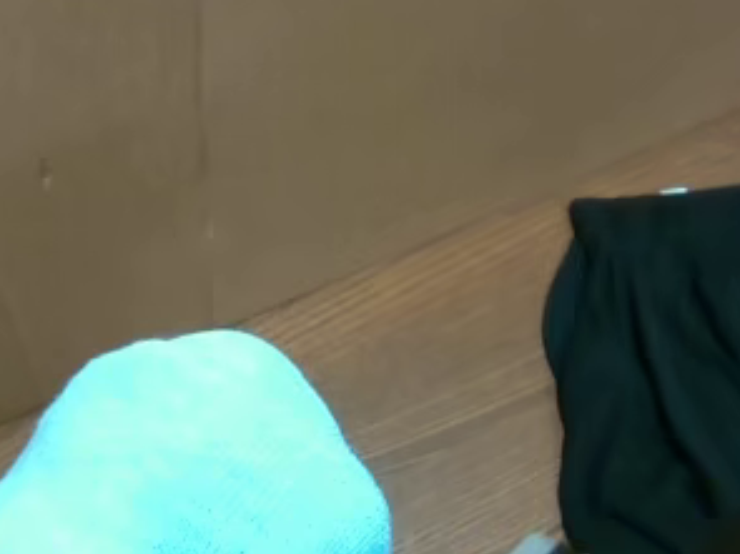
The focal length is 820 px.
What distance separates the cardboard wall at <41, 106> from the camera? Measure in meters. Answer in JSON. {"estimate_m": 0.399}
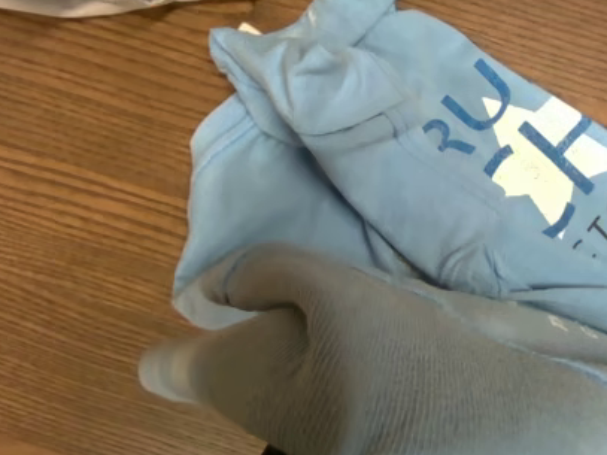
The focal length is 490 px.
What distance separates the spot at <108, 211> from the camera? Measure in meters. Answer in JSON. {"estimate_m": 0.289}
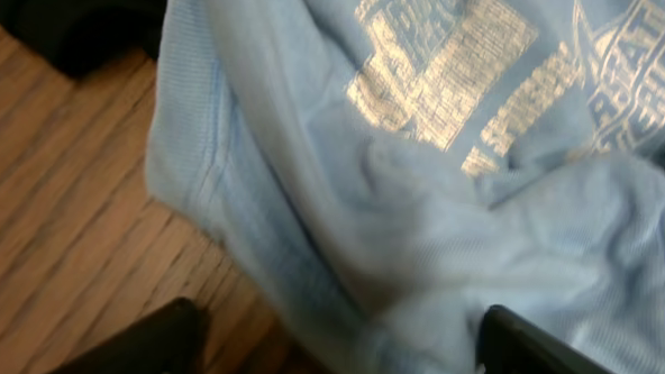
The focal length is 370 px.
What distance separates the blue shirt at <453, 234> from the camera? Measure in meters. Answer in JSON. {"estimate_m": 0.096}
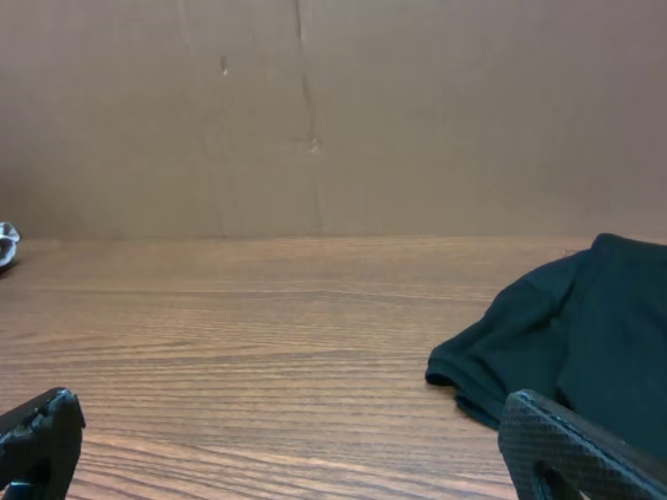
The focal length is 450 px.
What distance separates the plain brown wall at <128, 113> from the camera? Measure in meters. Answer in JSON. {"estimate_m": 0.593}
